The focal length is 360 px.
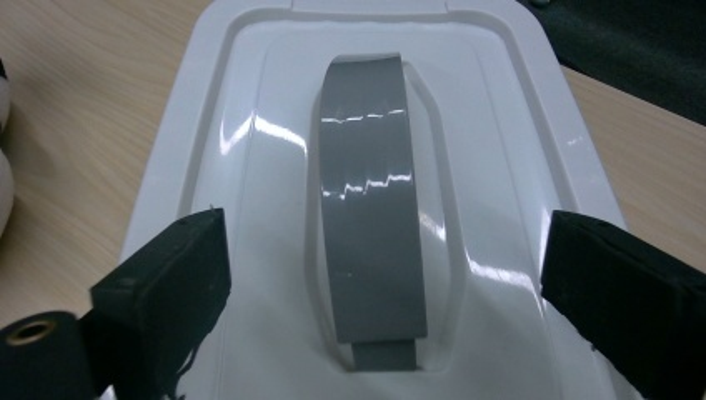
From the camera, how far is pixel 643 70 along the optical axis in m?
1.28

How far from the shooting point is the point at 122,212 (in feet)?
0.89

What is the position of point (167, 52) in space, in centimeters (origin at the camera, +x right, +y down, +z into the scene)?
(-18.1, -14.4, 35.1)

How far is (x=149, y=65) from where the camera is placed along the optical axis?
0.34m

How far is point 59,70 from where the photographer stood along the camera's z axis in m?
0.34

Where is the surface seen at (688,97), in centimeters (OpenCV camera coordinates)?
(114.3, -34.7, 122.4)

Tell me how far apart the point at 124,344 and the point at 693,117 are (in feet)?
5.38

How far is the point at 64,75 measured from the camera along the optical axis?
0.33 metres

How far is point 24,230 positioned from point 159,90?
152mm

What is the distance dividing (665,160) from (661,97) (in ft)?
4.08

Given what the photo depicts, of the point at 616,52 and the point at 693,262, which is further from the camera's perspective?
the point at 616,52

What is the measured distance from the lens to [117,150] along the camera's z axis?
29.6 cm

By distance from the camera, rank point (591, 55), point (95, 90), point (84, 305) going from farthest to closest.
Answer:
point (591, 55), point (95, 90), point (84, 305)

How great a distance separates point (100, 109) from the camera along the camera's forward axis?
316 mm

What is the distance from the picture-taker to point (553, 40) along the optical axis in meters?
1.34

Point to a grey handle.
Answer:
[372, 200]

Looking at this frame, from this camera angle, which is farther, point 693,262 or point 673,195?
point 673,195

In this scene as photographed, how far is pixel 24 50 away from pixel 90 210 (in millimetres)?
209
